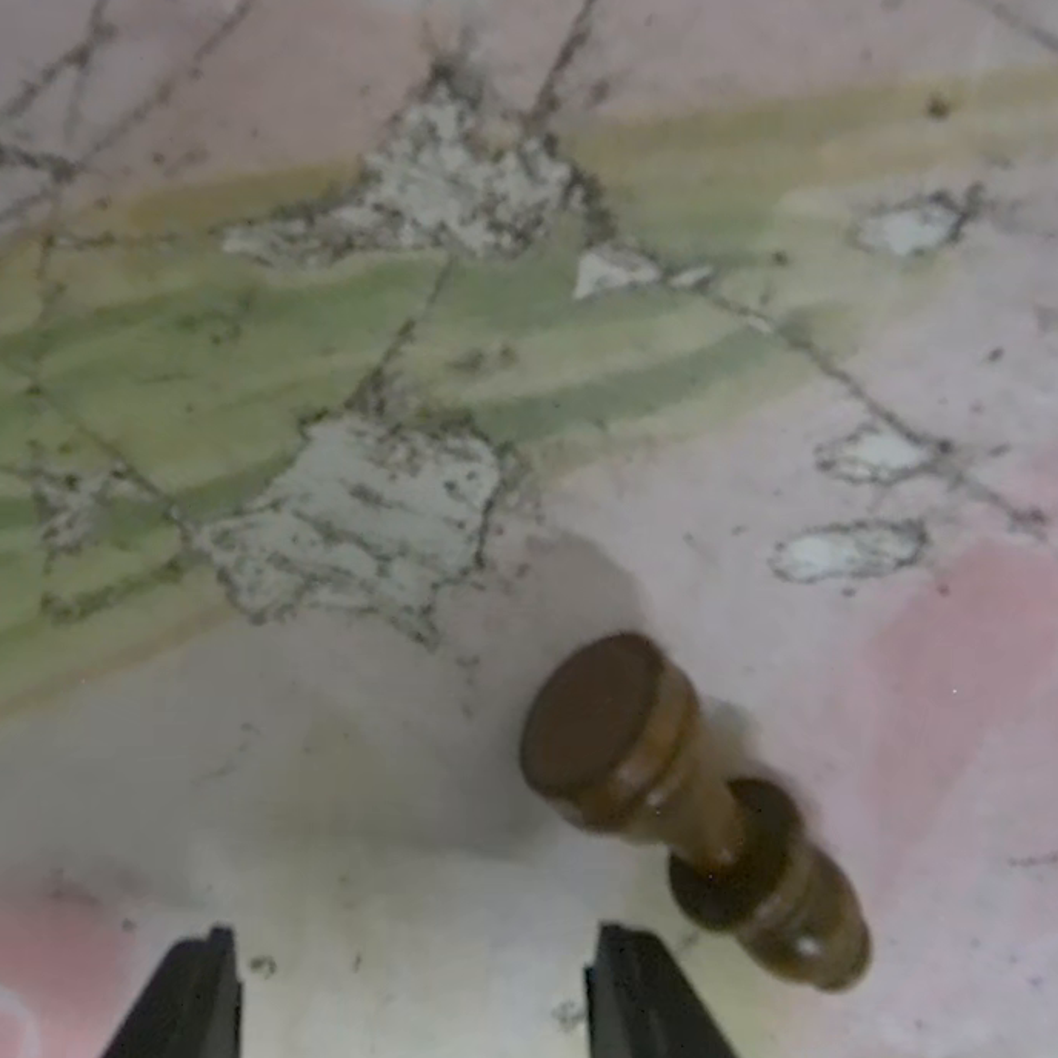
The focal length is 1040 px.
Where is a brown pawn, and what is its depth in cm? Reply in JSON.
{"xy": [614, 755], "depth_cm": 9.5}
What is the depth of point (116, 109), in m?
0.086
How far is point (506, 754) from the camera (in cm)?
10.6
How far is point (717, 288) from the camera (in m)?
0.095
